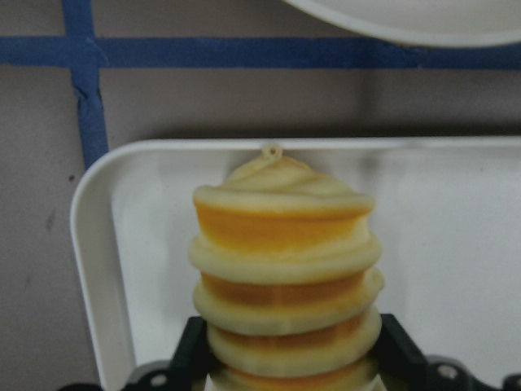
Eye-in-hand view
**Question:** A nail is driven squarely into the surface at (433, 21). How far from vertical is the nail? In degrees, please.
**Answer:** 62 deg.

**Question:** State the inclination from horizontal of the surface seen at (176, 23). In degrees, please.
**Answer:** 0 deg.

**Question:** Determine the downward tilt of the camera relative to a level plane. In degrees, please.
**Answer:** 71 deg.

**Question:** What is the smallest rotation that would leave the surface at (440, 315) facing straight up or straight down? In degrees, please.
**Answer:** 0 deg.

